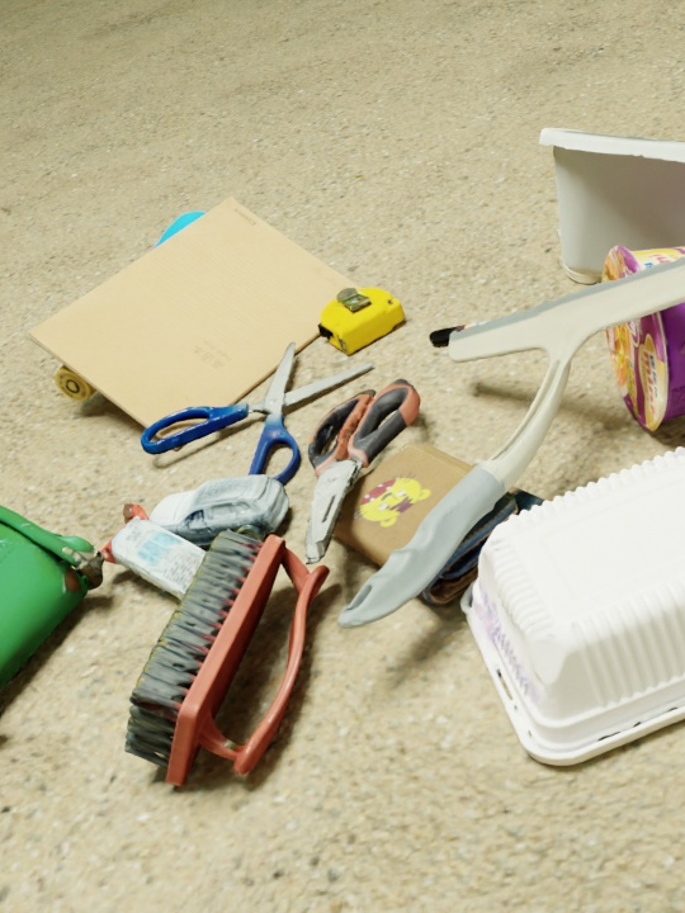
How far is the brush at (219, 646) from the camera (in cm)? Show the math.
Edge pixels: (288, 547), (166, 781)
Actual size across the view ≈ 13.7 cm
Size in the image = √((288 − 166)² + (781 − 547)²) = 264 px
Focal length ≈ 1160 px
Depth = focal length × actual size ÷ size in the image = 1160 × 13.7 ÷ 264 = 60.2 cm
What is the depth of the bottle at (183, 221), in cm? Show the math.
Edge pixels: (205, 211), (65, 395)
Actual size across the view ≈ 18.7 cm
Size in the image = √((205 − 65)² + (395 − 211)²) = 231 px
Depth = focal length × actual size ÷ size in the image = 1160 × 18.7 ÷ 231 = 93.9 cm
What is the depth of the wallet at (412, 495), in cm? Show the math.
Edge pixels: (352, 486), (476, 573)
Actual size across the view ≈ 8.7 cm
Size in the image = √((476 − 352)² + (573 − 486)²) = 151 px
Depth = focal length × actual size ÷ size in the image = 1160 × 8.7 ÷ 151 = 66.8 cm
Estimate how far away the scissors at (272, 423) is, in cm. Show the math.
Edge pixels: (142, 448), (373, 364)
Actual size across the view ≈ 17.0 cm
Size in the image = √((373 − 142)² + (448 − 364)²) = 246 px
Depth = focal length × actual size ÷ size in the image = 1160 × 17.0 ÷ 246 = 80.2 cm
